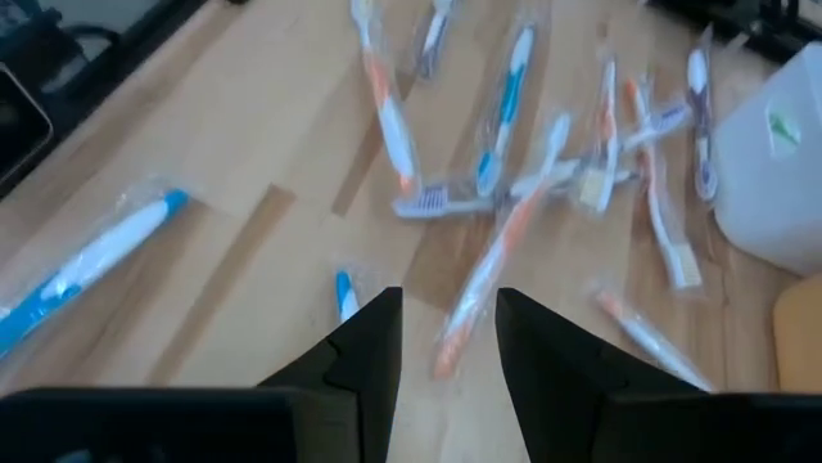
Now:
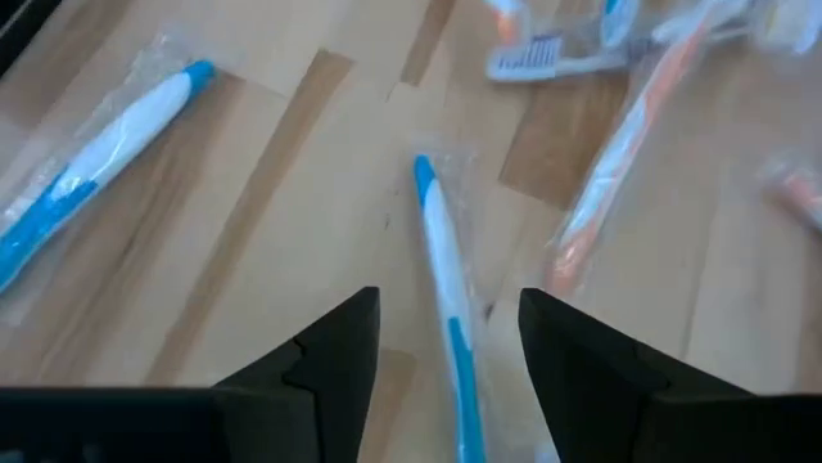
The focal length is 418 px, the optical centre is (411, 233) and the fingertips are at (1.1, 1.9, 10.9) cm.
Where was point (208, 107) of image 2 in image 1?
[179, 226]
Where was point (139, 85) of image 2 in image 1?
[126, 210]
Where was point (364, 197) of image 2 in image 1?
[296, 300]
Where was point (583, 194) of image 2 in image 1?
[460, 301]
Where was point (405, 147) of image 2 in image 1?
[331, 262]
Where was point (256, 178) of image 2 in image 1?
[212, 282]
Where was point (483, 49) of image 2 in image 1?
[391, 195]
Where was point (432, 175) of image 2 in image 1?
[349, 285]
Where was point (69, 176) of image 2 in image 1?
[59, 281]
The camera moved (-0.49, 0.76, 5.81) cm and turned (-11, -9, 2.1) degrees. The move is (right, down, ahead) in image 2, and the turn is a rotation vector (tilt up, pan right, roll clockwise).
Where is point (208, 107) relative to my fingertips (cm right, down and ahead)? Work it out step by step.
Same point in image 1: (179, 226)
Lens distortion: small
Without the rotation = (179, 226) rotated by (11, 9, -2.1) degrees = (254, 155)
Shift in y = 155 − 107 = 48 px
Pixels from centre = 155 − 233 = -78 px
Depth = (focal length × move down − pixels from centre × move ahead) ÷ shift = (418 × 0.76 − (-78) × 5.81) ÷ 48 = (317.68 − (-453.18)) ÷ 48 = 770.86 ÷ 48 = 16.1 cm
Right of the camera = (x − centre x) × depth ÷ focal length = (208 − 411) × 16.1 ÷ 418 = -7.8 cm
Down from the camera = (y − centre y) × depth ÷ focal length = (107 − 233) × 16.1 ÷ 418 = -4.9 cm
Offset = (right, down, depth) − fingertips = (-7.8, -4.9, 16.1) − (1.1, 1.9, 10.9) = (-8.9, -6.8, 5.2) cm
Is that point where the fingertips would close? no
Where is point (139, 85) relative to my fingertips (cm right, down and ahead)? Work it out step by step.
Same point in image 1: (126, 210)
Lens distortion: small
Without the rotation = (126, 210) rotated by (11, 9, -2.1) degrees = (206, 142)
Shift in x = 206 − 139 = 67 px
Pixels from centre = 206 − 411 = -205 px
Depth = (focal length × move right − pixels from centre × move ahead) ÷ shift = (418 × (-0.49) − (-205) × 5.81) ÷ 67 = (-204.82 − (-1191.05)) ÷ 67 = 986.23 ÷ 67 = 14.7 cm
Right of the camera = (x − centre x) × depth ÷ focal length = (139 − 411) × 14.7 ÷ 418 = -9.6 cm
Down from the camera = (y − centre y) × depth ÷ focal length = (85 − 233) × 14.7 ÷ 418 = -5.2 cm
Offset = (right, down, depth) − fingertips = (-9.6, -5.2, 14.7) − (1.1, 1.9, 10.9) = (-10.7, -7.1, 3.8) cm
Is that point where the fingertips would close? no
